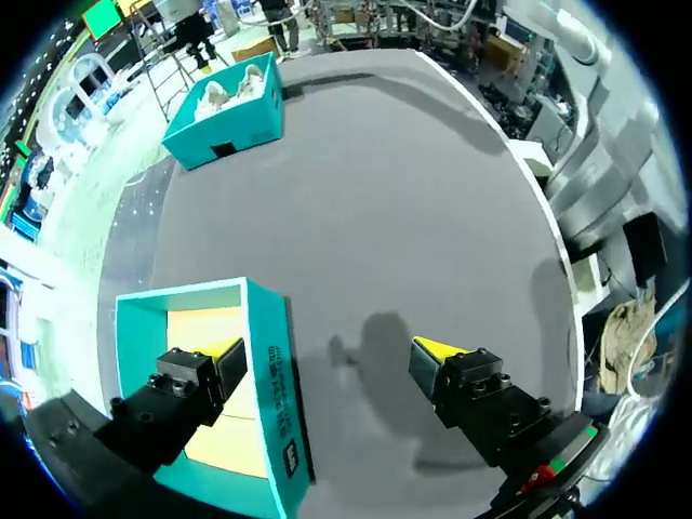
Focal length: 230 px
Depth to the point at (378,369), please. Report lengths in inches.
roughly 12.8 inches
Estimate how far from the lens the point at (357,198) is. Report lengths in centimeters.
roughly 42.8 centimeters
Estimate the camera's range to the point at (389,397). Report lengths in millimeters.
roughly 309 millimeters
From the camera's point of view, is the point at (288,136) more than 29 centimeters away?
yes
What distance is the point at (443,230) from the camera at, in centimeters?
roughly 39.0 centimeters
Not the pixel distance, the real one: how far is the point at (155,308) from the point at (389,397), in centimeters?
roughly 46.7 centimeters
